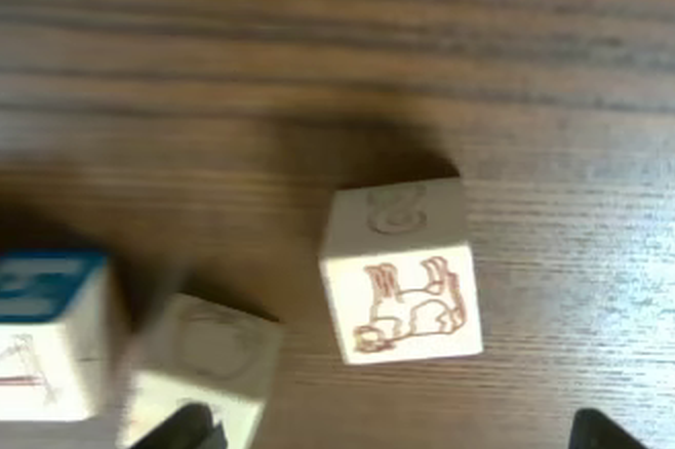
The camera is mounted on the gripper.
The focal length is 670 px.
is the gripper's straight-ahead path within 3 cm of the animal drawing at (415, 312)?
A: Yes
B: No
A
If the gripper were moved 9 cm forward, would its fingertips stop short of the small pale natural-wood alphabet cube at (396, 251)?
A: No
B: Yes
A
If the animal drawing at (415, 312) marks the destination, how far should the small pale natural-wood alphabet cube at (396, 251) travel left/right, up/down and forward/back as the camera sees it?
0.4 cm to the right / 1.3 cm down / 0.7 cm forward.
